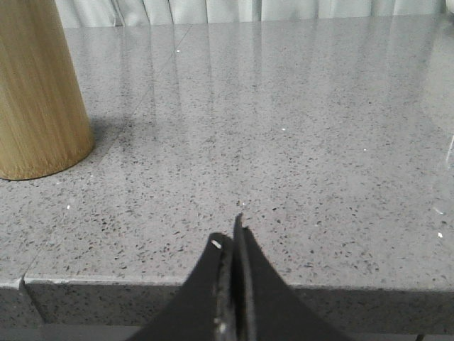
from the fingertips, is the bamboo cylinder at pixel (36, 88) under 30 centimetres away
Yes
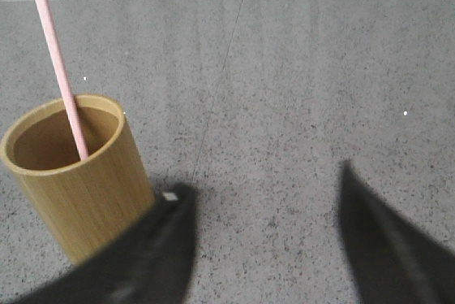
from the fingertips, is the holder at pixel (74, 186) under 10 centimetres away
No
